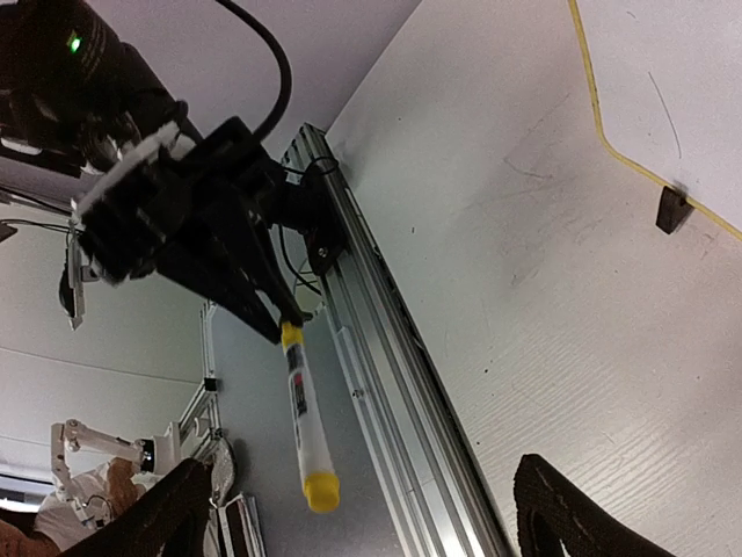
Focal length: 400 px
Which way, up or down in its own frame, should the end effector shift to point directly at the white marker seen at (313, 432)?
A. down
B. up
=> A
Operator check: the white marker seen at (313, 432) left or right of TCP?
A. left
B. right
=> A
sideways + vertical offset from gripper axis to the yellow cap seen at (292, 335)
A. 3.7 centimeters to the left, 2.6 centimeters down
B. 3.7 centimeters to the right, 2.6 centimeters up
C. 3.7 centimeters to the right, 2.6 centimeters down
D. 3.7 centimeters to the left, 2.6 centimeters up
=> A
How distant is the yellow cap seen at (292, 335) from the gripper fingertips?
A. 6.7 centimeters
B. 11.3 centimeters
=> B
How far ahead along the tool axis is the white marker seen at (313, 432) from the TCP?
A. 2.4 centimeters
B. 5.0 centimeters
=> B
